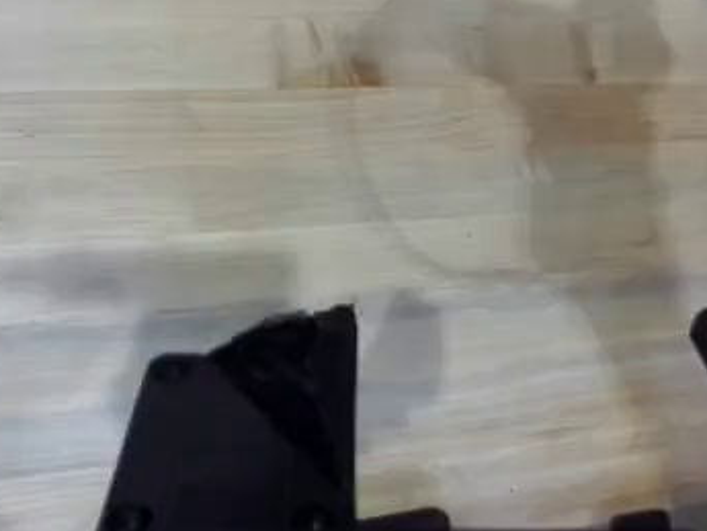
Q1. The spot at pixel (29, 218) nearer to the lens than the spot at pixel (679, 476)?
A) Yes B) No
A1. A) Yes

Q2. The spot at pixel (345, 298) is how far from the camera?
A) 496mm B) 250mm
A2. A) 496mm

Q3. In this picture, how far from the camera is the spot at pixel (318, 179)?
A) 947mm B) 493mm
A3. B) 493mm

